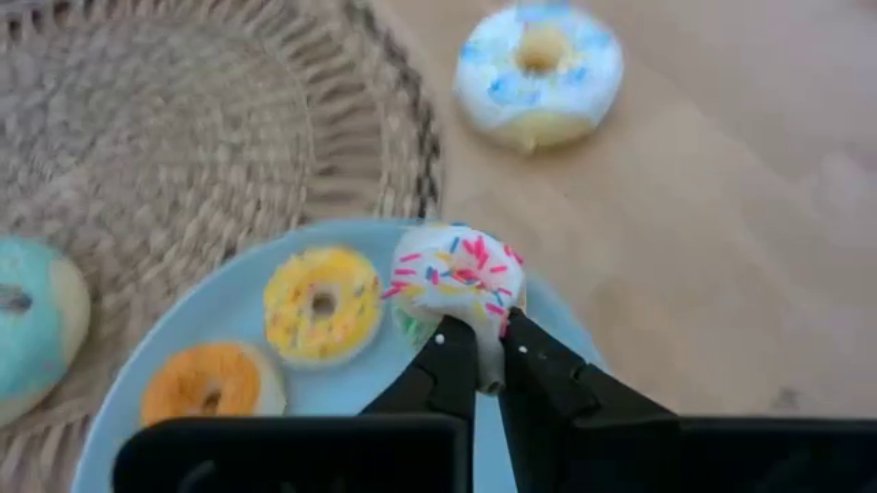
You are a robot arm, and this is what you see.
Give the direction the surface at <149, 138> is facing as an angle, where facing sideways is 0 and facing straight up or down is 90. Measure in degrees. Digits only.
88
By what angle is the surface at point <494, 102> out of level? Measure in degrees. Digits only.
12
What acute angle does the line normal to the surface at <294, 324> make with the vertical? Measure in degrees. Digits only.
18
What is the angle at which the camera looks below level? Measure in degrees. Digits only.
61
